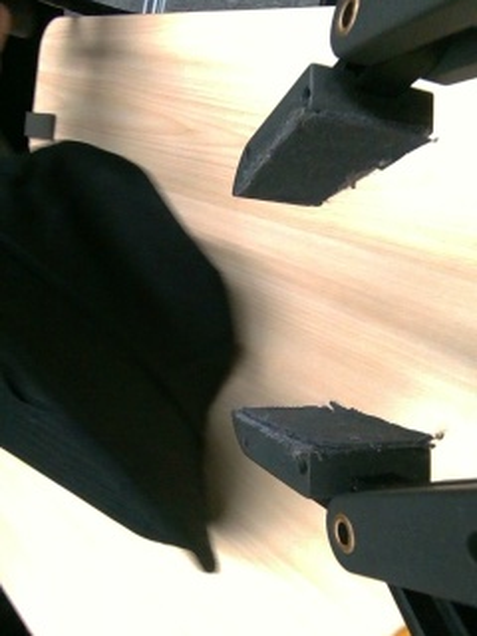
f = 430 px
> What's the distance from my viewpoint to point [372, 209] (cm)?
21.1 cm
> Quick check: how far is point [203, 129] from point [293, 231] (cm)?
9.4 cm
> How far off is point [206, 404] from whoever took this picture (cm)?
27.6 cm
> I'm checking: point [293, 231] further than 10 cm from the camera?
Yes
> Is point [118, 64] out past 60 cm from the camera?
No
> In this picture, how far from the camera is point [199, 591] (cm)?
29.0 cm
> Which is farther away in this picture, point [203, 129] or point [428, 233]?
Point [203, 129]
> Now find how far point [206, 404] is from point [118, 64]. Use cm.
25.4 cm
